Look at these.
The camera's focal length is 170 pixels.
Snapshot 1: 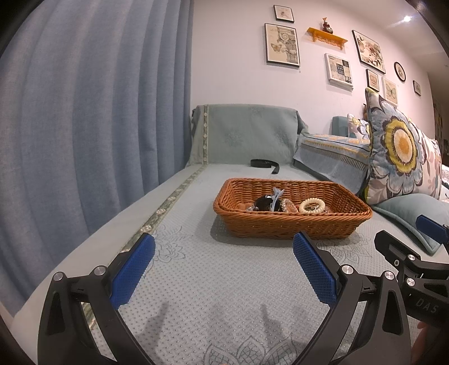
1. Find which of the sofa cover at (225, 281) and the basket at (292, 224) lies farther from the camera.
The basket
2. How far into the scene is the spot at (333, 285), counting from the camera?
About 5.7 cm
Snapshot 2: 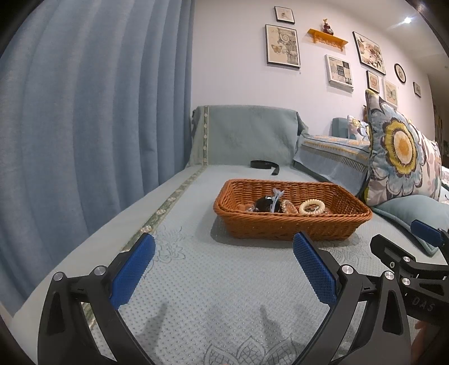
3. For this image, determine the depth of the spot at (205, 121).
About 120.2 cm
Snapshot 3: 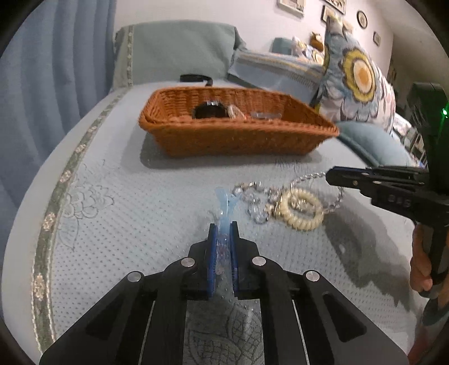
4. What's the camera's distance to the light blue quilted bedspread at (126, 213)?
About 15.1 cm
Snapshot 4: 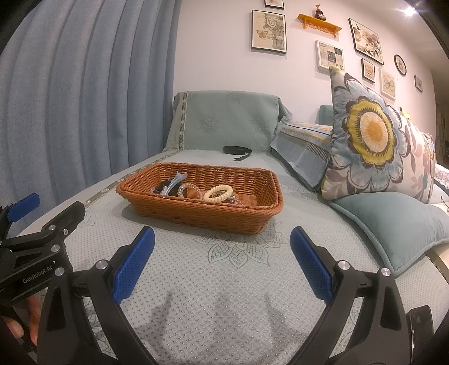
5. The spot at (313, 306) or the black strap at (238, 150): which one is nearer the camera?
The spot at (313, 306)
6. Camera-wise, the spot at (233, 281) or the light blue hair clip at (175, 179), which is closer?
The spot at (233, 281)
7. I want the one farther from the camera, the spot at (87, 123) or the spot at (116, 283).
The spot at (87, 123)
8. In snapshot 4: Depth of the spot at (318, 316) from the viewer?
About 12.1 cm
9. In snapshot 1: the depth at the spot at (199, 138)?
About 119.9 cm
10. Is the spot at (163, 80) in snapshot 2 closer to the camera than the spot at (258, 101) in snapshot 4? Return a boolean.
True
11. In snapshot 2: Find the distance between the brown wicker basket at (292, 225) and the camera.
About 25.0 cm
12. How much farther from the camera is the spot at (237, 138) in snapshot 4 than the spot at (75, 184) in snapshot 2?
84.5 cm
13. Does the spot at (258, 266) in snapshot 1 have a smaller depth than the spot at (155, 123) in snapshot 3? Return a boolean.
False
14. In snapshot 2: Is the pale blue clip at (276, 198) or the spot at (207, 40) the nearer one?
The pale blue clip at (276, 198)
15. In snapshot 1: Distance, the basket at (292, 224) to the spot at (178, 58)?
About 125.7 cm
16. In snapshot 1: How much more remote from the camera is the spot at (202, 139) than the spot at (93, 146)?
About 82.2 cm
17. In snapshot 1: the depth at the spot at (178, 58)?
About 94.1 cm
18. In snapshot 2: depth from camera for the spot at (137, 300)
About 15.2 cm
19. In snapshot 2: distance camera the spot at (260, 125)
About 117.1 cm
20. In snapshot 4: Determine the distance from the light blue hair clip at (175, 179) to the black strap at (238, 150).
About 80.9 cm
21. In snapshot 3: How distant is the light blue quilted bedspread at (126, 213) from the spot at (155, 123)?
About 9.7 cm
